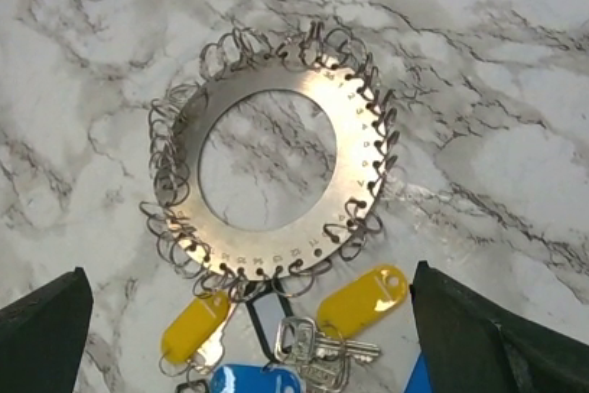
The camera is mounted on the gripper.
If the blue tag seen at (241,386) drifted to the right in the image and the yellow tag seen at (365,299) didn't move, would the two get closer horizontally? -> Yes
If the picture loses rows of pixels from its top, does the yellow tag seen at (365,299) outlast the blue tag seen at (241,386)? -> No
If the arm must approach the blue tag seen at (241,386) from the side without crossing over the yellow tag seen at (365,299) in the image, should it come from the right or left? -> Left
